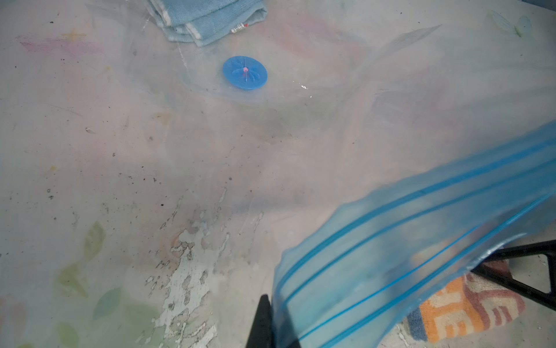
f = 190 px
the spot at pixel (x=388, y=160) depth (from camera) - 0.25 m
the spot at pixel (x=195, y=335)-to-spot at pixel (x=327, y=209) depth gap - 0.05 m
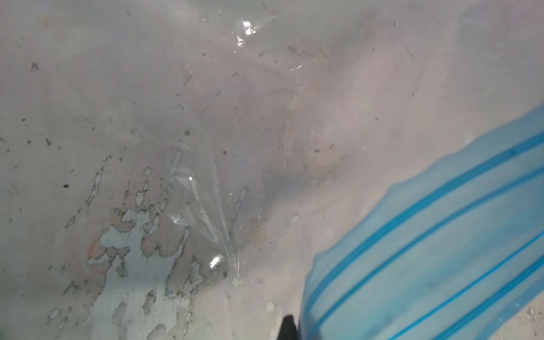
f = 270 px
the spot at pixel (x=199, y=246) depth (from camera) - 0.17 m
